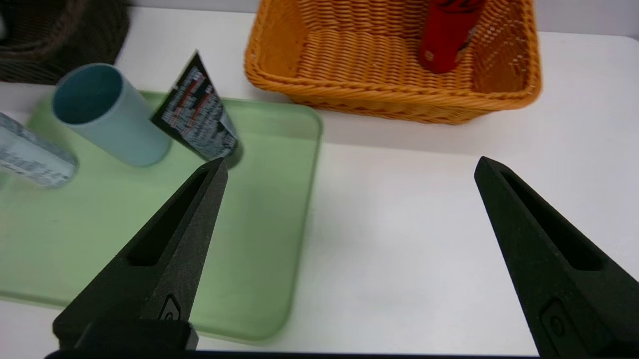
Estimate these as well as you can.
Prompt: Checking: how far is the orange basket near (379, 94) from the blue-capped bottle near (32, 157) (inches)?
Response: 14.3 inches.

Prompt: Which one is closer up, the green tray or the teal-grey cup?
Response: The teal-grey cup.

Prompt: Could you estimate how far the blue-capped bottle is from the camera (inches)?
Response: 13.2 inches.

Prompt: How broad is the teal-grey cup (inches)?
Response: 2.8 inches.

